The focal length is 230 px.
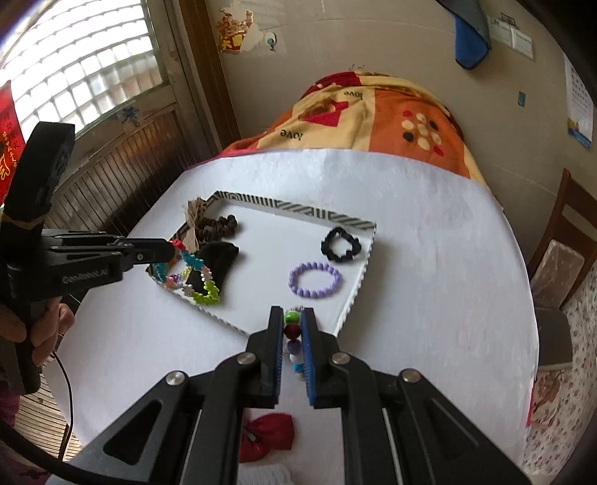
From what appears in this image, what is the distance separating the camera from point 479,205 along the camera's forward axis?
322 mm

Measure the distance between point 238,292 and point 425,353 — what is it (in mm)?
276

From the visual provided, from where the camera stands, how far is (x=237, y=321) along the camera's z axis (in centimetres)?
30.2

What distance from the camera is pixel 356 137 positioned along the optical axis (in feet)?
1.406

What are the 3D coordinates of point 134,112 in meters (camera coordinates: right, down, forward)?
(-0.439, -0.406, 0.445)

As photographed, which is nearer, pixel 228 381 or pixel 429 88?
pixel 228 381

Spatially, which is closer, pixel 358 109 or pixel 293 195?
pixel 293 195

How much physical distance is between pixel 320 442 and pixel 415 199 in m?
0.402

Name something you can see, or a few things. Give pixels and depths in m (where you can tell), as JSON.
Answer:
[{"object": "red hair bow", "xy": [267, 437], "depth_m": 0.188}, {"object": "colourful flower-bead bracelet", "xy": [196, 276]}]

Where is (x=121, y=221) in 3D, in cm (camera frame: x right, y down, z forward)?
(-49.2, -9.9, 53.9)

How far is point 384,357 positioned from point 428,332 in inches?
2.84

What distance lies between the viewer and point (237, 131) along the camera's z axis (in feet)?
2.724

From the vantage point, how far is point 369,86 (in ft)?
1.596

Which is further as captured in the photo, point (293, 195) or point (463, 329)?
point (293, 195)

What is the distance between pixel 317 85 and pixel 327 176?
37.9cm

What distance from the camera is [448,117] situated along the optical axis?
16.51 inches

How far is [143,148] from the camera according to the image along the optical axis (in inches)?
21.00

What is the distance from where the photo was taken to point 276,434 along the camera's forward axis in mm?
191
